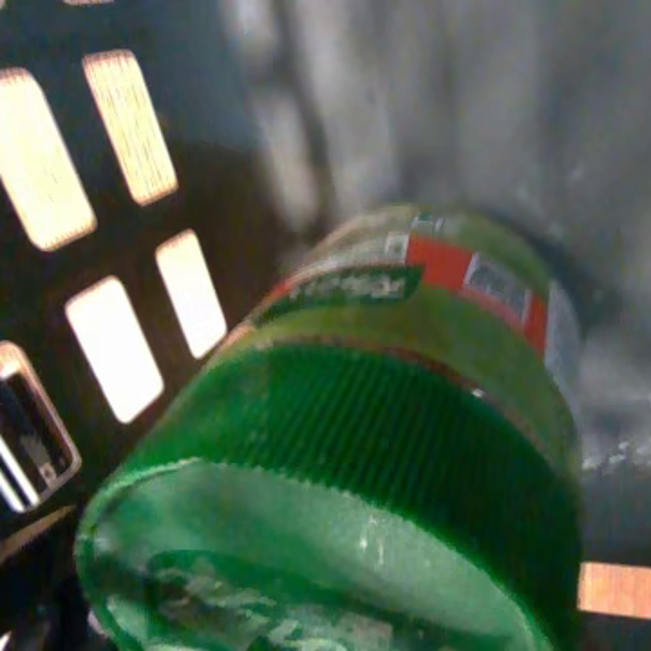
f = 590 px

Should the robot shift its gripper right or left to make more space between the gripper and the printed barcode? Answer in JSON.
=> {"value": "left"}
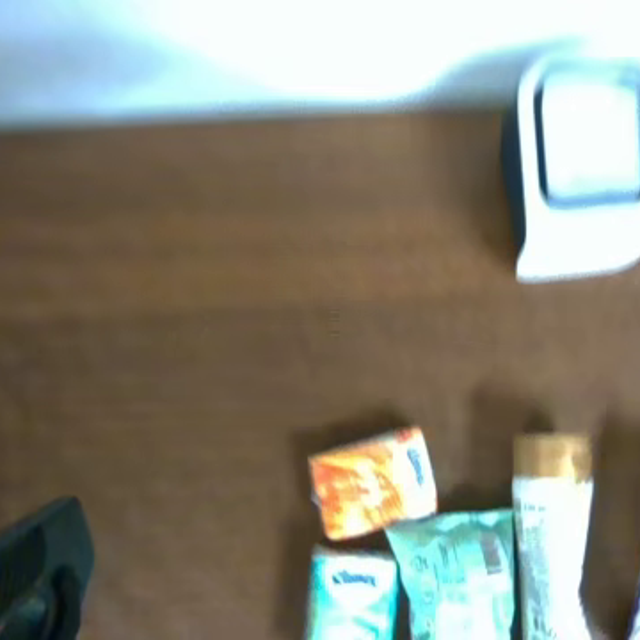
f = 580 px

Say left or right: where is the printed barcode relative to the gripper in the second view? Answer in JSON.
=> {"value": "right"}
